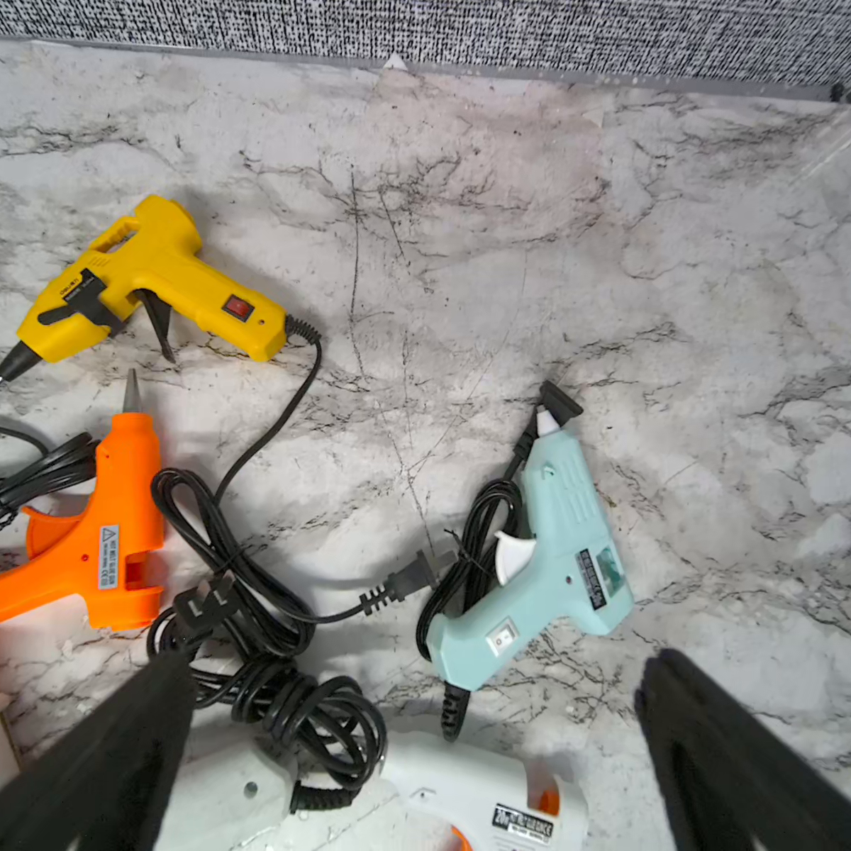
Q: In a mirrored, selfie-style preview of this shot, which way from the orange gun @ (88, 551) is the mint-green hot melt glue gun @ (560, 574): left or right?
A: left
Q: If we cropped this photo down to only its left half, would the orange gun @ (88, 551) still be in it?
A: yes
